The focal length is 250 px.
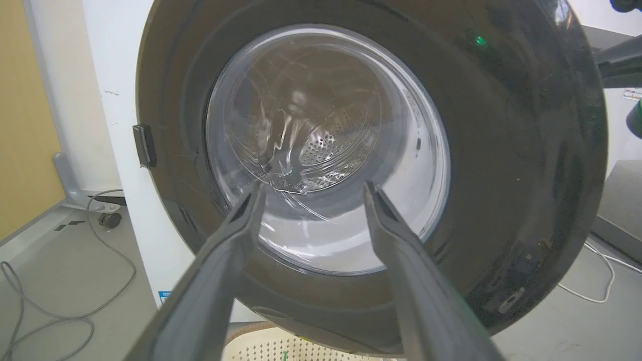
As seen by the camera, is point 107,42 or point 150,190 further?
point 150,190

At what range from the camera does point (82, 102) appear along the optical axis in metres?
0.79

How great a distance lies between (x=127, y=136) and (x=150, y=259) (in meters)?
0.25

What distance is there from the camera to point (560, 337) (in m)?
0.60

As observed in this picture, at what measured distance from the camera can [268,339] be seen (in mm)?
454

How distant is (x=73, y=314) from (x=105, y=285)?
93mm

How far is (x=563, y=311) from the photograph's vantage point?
2.229 ft

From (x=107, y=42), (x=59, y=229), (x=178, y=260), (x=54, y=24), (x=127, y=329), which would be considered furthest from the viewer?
(x=59, y=229)

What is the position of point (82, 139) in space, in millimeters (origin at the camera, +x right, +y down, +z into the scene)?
(-836, -126, 839)

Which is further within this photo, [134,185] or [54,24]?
[54,24]

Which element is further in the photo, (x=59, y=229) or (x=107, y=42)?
(x=59, y=229)

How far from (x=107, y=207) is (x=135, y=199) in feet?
2.13

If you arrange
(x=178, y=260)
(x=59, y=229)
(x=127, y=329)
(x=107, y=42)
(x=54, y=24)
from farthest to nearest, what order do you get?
(x=59, y=229), (x=54, y=24), (x=127, y=329), (x=178, y=260), (x=107, y=42)

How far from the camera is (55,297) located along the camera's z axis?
60.0 centimetres

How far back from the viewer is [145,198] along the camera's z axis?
40.2cm

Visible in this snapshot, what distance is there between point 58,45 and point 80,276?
70.8 cm

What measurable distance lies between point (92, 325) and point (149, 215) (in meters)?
0.40

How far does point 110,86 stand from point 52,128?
2.534ft

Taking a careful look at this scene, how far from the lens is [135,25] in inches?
11.87

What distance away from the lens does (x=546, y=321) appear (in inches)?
25.52

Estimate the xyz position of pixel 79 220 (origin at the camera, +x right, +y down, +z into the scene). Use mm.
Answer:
(-880, 172, 874)

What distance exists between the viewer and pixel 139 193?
39.7 centimetres

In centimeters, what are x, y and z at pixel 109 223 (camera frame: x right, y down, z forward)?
(-73.0, 17.4, 83.9)
